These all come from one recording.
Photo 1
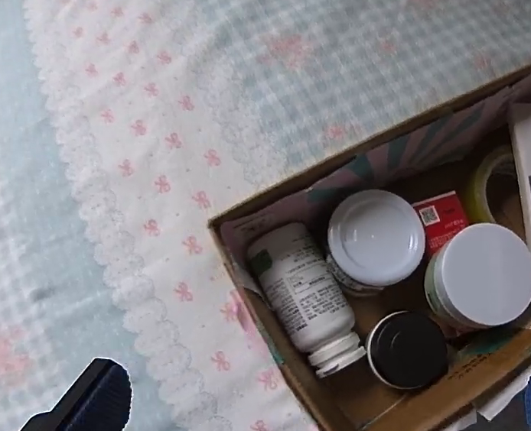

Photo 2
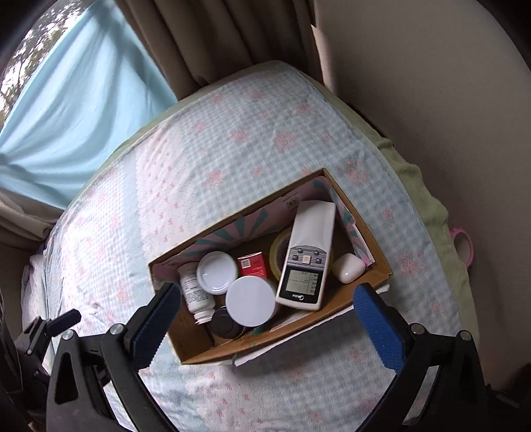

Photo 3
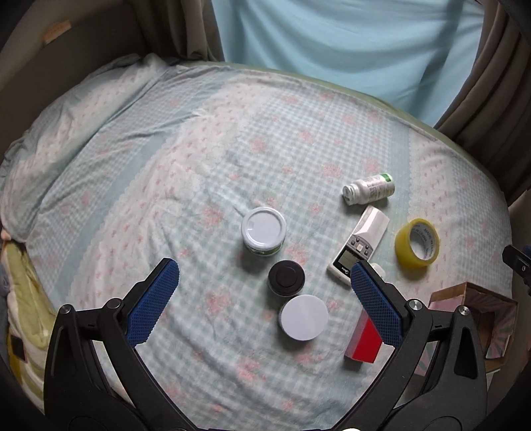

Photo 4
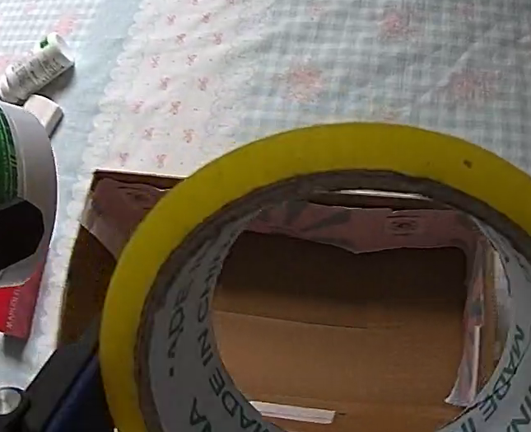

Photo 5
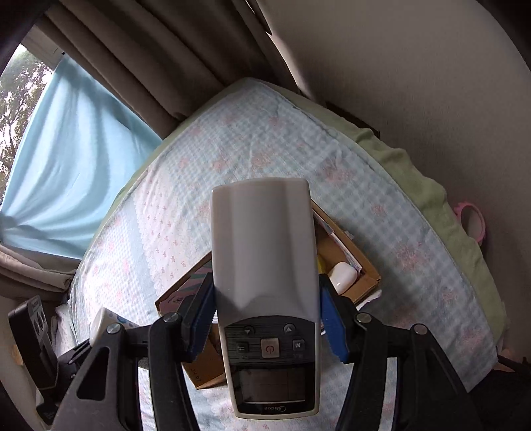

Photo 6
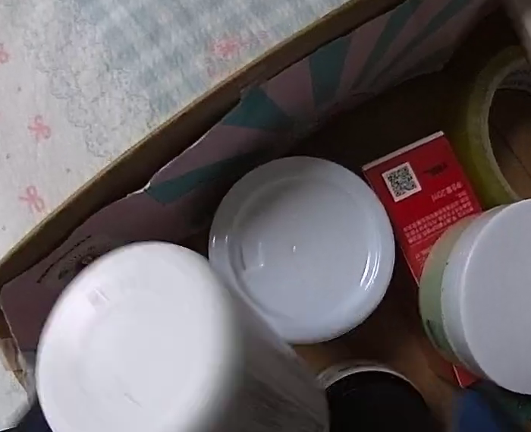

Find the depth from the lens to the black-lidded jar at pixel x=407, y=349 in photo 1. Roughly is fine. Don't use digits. Thirty centimetres.
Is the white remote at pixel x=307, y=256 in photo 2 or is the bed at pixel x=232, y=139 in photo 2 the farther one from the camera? The bed.
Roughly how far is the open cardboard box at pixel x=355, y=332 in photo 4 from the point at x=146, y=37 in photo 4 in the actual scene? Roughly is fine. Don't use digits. Forty-one centimetres.
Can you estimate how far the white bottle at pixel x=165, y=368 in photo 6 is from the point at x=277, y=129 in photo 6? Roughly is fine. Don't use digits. Twelve centimetres.
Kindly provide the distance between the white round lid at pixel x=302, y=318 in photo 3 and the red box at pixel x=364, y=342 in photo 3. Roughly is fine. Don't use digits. Eleven centimetres.
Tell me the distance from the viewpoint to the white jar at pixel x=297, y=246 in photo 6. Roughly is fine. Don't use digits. Seventeen centimetres.
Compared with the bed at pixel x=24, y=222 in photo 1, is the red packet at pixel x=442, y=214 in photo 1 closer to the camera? Yes.
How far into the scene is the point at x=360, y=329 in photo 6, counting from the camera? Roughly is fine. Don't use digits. Twenty-two centimetres.
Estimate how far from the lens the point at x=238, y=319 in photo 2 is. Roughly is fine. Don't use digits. Twenty-five centimetres.
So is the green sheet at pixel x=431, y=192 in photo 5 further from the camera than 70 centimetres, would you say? No.
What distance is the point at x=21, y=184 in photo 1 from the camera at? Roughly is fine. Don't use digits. Forty centimetres.
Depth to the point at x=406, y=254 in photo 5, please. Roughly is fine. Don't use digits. Twenty-six centimetres.
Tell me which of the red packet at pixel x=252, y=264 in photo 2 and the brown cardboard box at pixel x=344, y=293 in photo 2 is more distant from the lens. The red packet.
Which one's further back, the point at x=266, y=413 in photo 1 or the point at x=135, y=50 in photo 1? The point at x=135, y=50 in photo 1.
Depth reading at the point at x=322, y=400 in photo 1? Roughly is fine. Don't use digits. Twenty-eight centimetres.
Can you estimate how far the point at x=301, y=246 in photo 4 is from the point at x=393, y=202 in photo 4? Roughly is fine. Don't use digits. Twelve centimetres.
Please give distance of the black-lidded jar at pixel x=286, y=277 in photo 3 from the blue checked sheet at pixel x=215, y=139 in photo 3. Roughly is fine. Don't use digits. Thirty-five centimetres.
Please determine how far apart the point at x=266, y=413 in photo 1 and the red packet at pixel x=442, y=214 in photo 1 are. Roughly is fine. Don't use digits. Twenty centimetres.
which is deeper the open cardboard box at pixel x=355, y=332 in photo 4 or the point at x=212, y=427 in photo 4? The open cardboard box at pixel x=355, y=332 in photo 4.
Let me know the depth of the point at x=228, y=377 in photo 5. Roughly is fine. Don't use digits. Nine centimetres.
